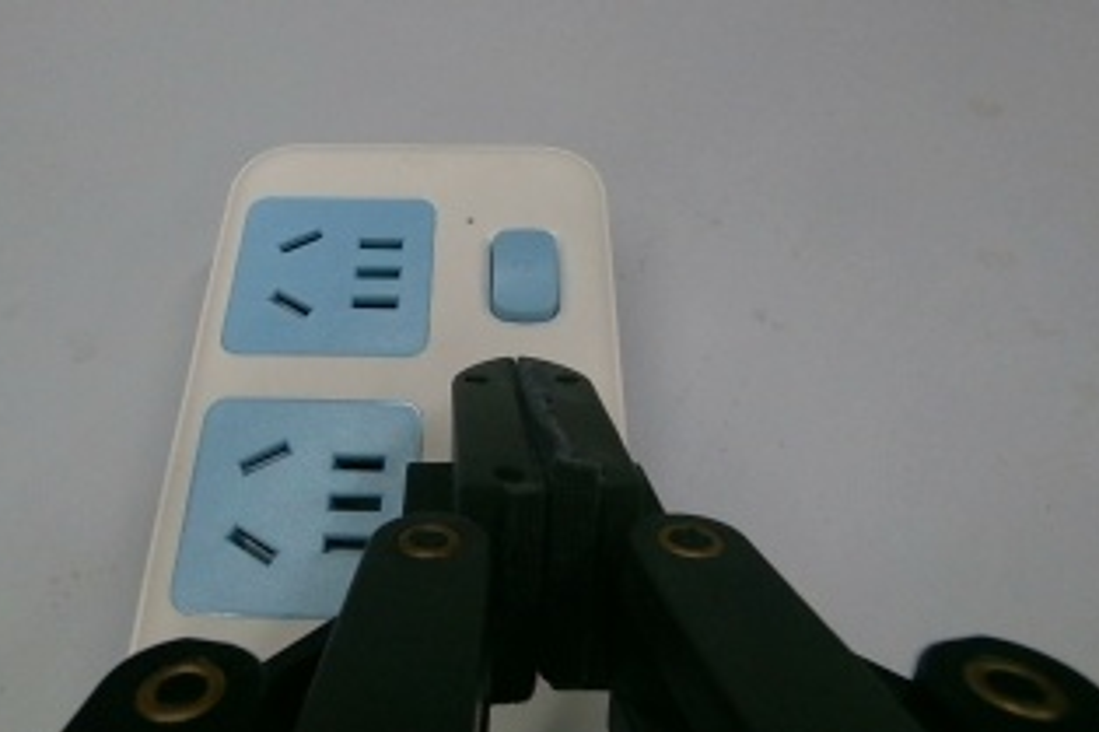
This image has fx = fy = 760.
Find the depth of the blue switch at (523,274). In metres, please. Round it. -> 0.13
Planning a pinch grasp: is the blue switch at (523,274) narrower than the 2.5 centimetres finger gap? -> yes
